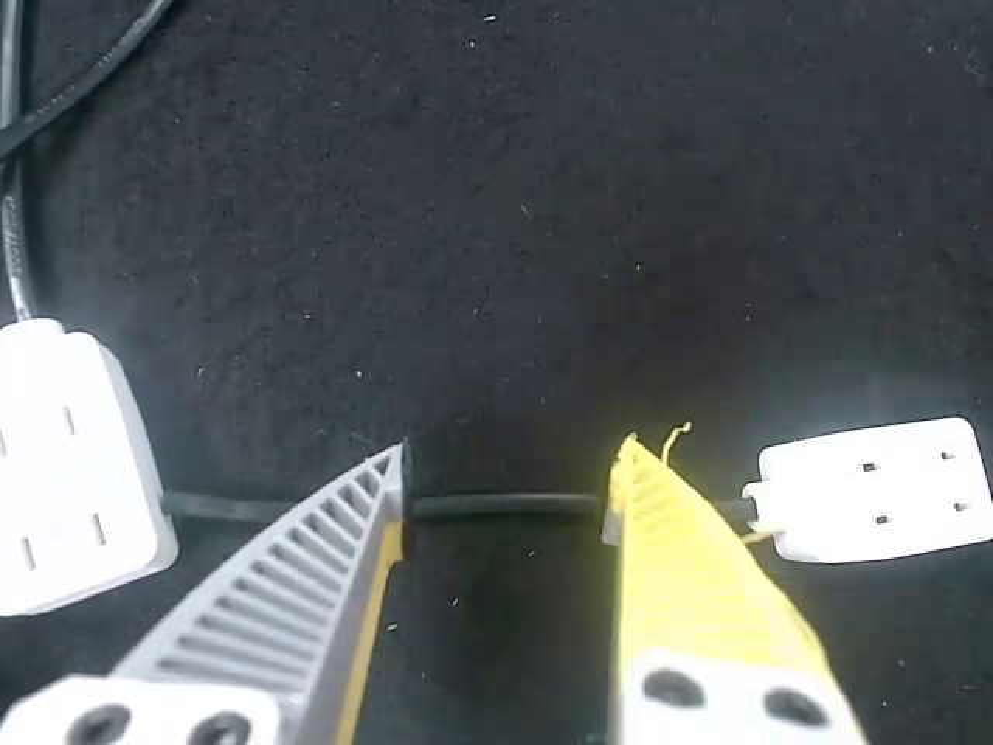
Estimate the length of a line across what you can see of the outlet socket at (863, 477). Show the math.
True size: about 3.0 cm
Opposite edges: (856, 430), (878, 561)
Size in the image = sqrt((878 - 856)^2 + (561 - 430)^2) = 133 px
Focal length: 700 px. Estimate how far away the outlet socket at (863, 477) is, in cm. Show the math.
Distance from the camera = focal length * true size / size in the image = 700 * 3.0 / 133 = 15.8 cm
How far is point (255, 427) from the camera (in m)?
0.167
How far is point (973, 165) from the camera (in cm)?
22.8
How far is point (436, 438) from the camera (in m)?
0.172
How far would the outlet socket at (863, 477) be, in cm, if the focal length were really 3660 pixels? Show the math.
Distance from the camera = focal length * true size / size in the image = 3660 * 3.0 / 133 = 82.6 cm
